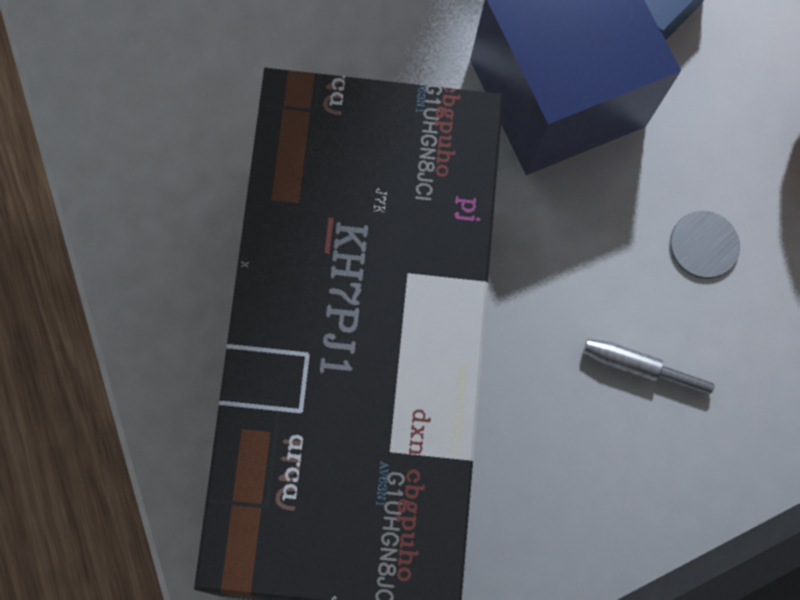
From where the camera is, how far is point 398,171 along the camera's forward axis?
0.334m

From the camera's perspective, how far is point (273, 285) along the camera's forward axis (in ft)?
1.064

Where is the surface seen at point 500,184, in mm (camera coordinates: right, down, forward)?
(33, -38, 417)

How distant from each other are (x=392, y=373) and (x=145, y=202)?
129 millimetres

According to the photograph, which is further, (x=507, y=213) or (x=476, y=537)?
(x=507, y=213)

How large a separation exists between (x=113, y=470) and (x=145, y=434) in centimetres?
94.2

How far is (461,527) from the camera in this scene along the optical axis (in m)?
0.312

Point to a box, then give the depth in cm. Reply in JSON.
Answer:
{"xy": [354, 344], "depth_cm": 32.2}

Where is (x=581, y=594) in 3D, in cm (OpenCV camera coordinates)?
(5.5, 8.9, 38.6)

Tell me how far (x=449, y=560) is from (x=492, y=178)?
0.099 metres

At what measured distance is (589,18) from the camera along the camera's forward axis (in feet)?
1.260

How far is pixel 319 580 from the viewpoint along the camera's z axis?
1.007 feet

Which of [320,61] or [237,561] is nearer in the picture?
[237,561]

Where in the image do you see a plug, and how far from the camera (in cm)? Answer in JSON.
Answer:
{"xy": [642, 364], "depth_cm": 39.7}

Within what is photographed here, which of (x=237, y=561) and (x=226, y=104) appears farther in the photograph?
(x=226, y=104)

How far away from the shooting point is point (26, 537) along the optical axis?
1.278 metres

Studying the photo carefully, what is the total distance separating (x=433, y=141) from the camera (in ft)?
1.103

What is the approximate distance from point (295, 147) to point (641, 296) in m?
0.135

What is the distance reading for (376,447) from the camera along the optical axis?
1.035ft
